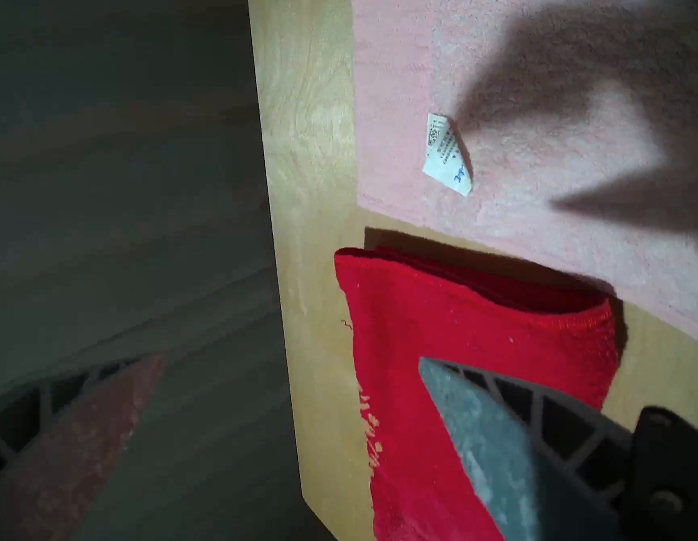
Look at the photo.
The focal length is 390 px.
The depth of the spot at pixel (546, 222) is 18.5 cm.
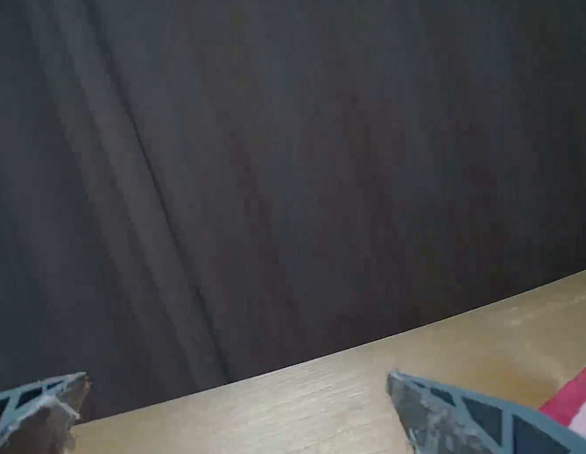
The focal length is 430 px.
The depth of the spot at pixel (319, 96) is 89.6 cm.
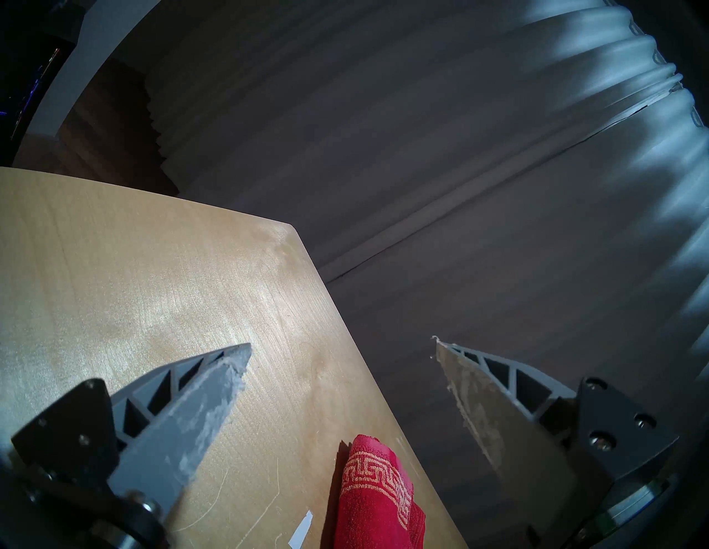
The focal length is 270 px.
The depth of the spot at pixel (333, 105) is 108.0 cm.
